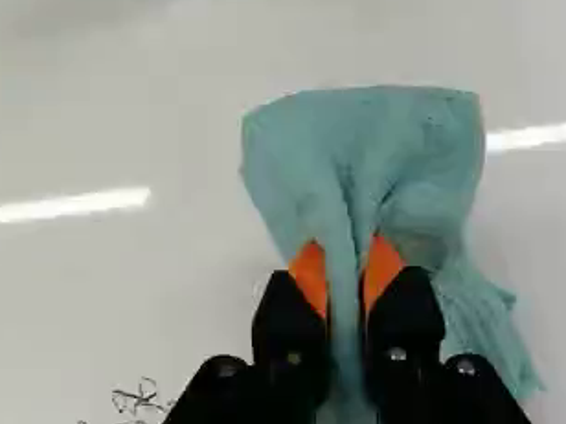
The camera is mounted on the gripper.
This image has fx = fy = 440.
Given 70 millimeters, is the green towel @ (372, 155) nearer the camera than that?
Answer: No
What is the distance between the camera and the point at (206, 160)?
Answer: Approx. 346 millimeters
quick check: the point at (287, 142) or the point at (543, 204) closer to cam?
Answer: The point at (287, 142)
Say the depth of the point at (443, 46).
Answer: Approx. 336 millimeters
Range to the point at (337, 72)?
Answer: Approx. 347 millimeters
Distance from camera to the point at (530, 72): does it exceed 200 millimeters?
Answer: Yes
